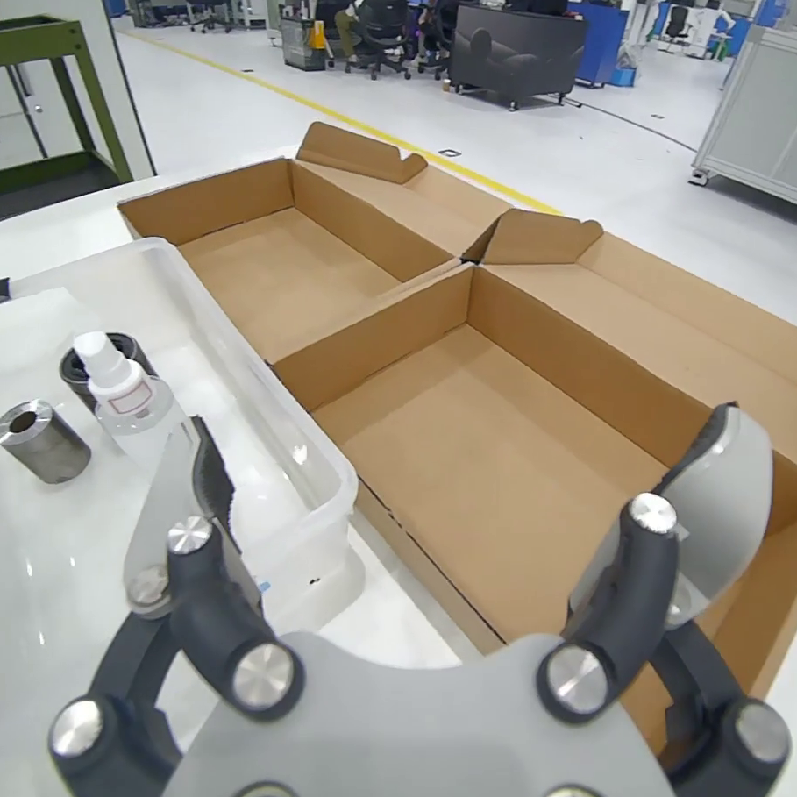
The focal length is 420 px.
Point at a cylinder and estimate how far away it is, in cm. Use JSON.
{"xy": [42, 440], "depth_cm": 27.4}
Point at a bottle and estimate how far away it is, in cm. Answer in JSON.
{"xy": [126, 390], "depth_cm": 21.9}
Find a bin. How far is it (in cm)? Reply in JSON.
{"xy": [245, 355], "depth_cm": 26.2}
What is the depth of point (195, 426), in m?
0.11
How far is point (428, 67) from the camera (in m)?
4.07
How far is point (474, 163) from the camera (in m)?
2.44
